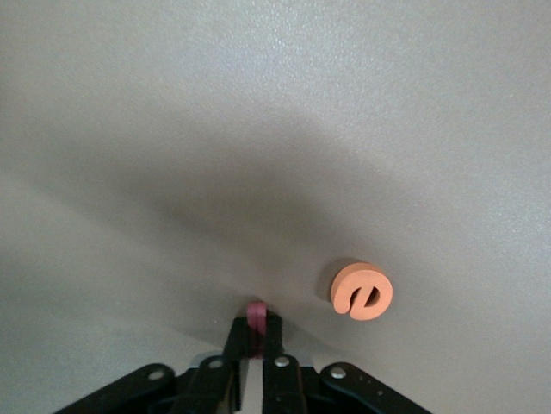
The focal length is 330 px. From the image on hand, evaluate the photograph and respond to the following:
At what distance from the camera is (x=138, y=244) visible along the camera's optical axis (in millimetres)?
142

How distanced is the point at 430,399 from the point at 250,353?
0.327ft

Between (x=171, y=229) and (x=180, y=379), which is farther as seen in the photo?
(x=171, y=229)

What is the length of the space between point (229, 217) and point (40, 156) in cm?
7.8

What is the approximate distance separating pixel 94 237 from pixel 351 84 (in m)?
0.122

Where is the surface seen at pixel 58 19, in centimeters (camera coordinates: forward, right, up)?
(11.8, -7.8, 6.8)

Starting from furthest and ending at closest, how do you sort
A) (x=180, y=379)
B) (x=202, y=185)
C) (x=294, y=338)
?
(x=294, y=338) → (x=202, y=185) → (x=180, y=379)

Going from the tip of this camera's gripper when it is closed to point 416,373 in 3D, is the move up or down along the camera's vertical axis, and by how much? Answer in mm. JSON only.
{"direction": "down", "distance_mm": 19}

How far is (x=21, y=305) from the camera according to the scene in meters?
0.148

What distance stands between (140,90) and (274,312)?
0.109m

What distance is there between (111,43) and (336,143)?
0.091 m

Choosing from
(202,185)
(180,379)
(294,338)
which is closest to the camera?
(180,379)

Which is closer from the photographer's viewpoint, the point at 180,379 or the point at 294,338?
the point at 180,379

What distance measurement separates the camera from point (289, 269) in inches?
5.83

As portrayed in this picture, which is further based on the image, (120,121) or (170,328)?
(170,328)

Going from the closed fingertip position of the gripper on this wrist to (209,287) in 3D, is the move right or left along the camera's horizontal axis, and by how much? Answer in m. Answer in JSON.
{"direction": "left", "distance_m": 0.020}

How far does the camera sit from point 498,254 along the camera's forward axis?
150 millimetres

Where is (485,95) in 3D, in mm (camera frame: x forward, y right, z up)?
(130, 82, 45)

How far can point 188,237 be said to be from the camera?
14.2 cm

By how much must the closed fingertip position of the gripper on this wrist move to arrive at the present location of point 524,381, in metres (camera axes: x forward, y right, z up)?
(0.006, 0.137, -0.026)

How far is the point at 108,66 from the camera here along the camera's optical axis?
0.123 m

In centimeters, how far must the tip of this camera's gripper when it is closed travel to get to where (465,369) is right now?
10.7

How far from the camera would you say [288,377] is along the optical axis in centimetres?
10.8

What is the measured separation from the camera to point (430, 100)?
0.130 m

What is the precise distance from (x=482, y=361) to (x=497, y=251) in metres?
0.060

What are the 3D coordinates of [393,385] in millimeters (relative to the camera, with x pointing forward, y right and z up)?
(168, 58, -89)

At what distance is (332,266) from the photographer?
0.148 m
